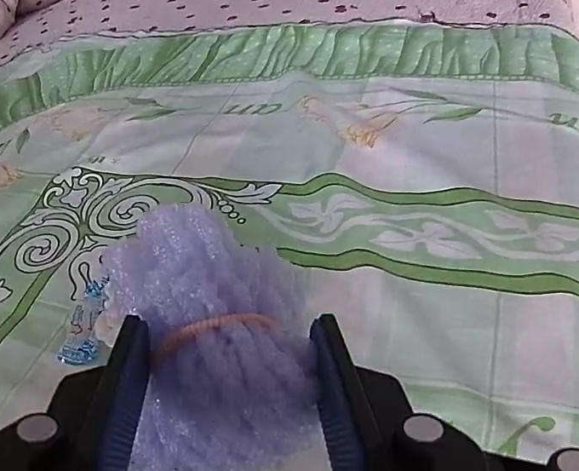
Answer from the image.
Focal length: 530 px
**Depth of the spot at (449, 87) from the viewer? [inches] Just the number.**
21.1

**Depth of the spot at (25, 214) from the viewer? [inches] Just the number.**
20.2

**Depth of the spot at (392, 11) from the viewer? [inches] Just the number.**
29.1

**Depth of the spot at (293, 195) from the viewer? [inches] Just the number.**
18.1

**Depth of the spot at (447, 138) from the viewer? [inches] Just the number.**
18.5

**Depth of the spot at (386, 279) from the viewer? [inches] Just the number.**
14.4

